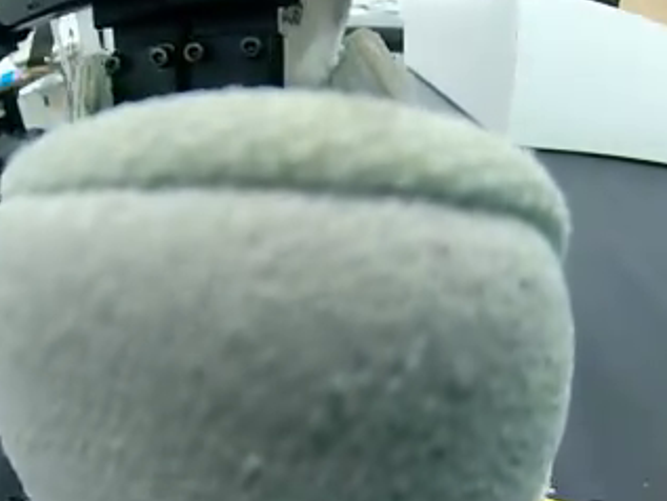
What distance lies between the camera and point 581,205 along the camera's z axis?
0.895ft

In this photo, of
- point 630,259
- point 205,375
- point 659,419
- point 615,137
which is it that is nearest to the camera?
point 205,375

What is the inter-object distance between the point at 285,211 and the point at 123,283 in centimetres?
1.6

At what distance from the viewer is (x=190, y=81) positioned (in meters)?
0.110

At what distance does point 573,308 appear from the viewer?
0.185 metres

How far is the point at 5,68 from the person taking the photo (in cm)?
140.1

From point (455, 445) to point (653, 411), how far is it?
154mm

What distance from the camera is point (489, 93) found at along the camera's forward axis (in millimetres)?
371

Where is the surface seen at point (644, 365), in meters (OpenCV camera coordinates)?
(0.137, 0.043, 0.155)

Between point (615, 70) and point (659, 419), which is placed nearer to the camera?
point (659, 419)

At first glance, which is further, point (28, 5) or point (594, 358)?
point (594, 358)

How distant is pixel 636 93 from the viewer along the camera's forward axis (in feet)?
1.065

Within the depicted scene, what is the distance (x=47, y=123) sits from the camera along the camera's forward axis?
209.6 cm

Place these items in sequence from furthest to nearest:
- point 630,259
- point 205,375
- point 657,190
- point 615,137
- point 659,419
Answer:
point 615,137 > point 657,190 > point 630,259 > point 659,419 > point 205,375

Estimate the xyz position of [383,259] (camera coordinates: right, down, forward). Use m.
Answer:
(0.004, 0.001, 0.039)

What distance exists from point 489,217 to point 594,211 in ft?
0.913

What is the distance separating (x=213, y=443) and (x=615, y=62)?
420mm

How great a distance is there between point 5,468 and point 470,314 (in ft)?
0.555

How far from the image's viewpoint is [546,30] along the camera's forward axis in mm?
297

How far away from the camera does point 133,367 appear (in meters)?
0.036

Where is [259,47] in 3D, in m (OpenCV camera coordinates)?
(-0.017, -0.050, 0.099)

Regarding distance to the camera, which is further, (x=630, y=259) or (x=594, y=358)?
(x=630, y=259)
